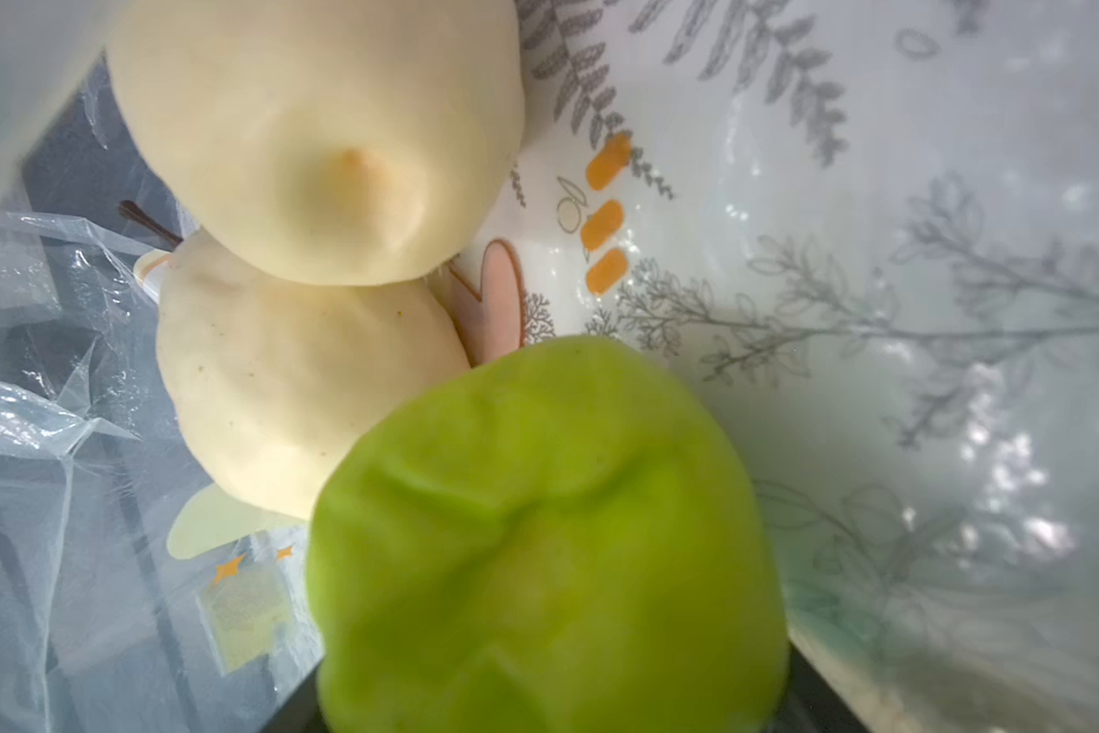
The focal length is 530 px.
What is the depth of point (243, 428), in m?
0.117
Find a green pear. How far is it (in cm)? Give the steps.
Location: (543, 583)
Edge pixels: (311, 608), (773, 559)
Apparent size = √((773 - 311)² + (608 - 559)²) = 465 px
Actual size ≈ 6.5 cm
Distance = focal length · actual size / apparent size = 530 · 6.5 / 465 = 7.4 cm
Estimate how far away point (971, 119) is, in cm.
6.6
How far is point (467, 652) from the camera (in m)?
0.067
